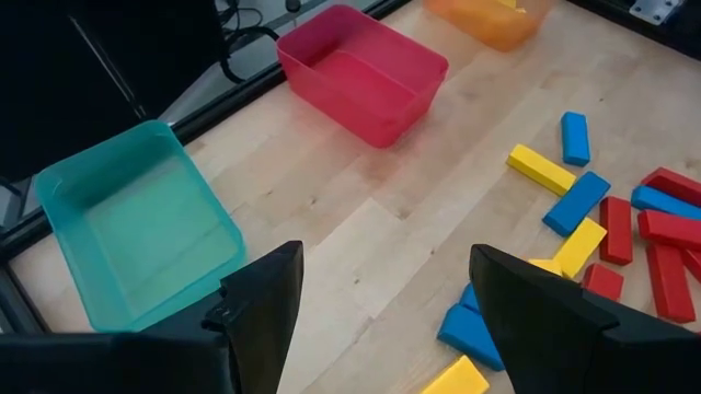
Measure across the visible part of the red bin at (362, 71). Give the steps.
Physical size ≈ 14.2 cm
Edge pixels: (330, 117), (381, 23)
Size in the image = √((381 − 330)² + (117 − 23)²) = 107 px
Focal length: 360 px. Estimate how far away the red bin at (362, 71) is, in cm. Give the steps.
Depth = focal length × physical size / size in the image = 360 × 14.2 / 107 = 47.8 cm
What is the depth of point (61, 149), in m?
1.32
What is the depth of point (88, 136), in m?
1.35
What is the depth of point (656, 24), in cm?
55.5
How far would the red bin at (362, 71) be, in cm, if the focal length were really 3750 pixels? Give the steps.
Depth = focal length × physical size / size in the image = 3750 × 14.2 / 107 = 497.7 cm
